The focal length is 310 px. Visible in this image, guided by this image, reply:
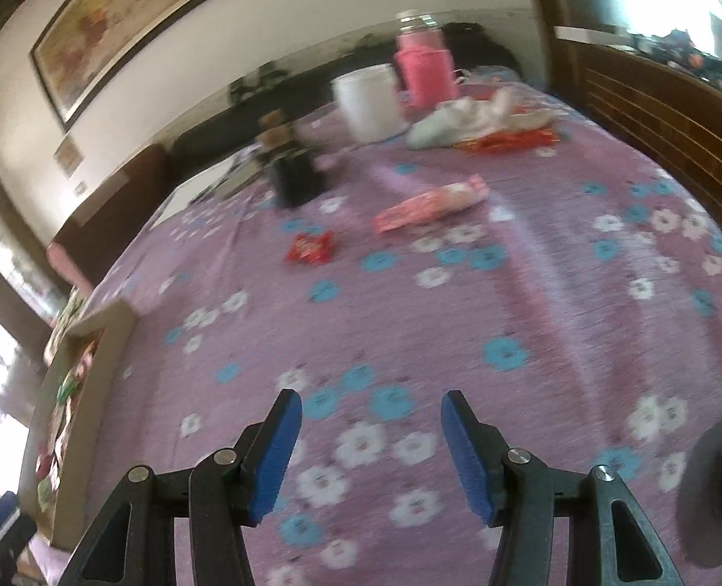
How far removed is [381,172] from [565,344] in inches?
9.52

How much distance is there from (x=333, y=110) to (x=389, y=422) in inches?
17.00

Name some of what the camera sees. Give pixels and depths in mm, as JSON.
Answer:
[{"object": "small red packet", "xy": [310, 247], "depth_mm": 256}]

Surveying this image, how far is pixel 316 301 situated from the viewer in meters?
0.224

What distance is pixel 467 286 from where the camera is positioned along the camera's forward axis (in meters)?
0.187

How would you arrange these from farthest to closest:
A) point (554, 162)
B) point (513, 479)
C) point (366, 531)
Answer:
1. point (554, 162)
2. point (366, 531)
3. point (513, 479)

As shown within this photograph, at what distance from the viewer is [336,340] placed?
194mm

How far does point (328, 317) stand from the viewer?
0.687ft

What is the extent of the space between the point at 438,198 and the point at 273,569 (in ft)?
0.875

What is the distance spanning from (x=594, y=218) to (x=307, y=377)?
0.240 m

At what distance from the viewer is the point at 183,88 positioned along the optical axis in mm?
1315

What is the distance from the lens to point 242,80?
1.290m

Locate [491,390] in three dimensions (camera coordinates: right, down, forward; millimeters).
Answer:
(64, 47, 139)

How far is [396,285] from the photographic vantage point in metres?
0.209

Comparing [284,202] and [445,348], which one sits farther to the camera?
[284,202]

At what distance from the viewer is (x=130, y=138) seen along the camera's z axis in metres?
1.480

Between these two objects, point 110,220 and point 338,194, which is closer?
point 338,194

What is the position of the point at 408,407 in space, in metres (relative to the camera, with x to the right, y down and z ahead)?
(0.024, 0.057, 0.149)
